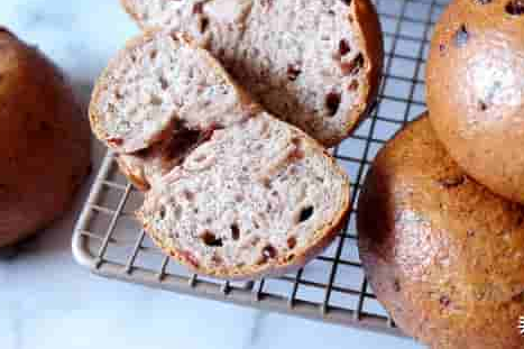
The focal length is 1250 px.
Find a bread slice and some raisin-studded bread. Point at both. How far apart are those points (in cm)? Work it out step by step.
Bread slice: pixel (215, 164), depth ~ 40.5 cm
Raisin-studded bread: pixel (265, 18), depth ~ 43.1 cm
Difference in the image plane ~ 5.1 cm
Depth difference = 43.1 - 40.5 = 2.6 cm
Distance = sqrt(difference in the image plane**2 + depth difference**2) = sqrt(5.1**2 + 2.6**2) = 5.7 cm
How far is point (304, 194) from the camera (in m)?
0.398
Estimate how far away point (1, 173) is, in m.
0.434
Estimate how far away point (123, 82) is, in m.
0.427
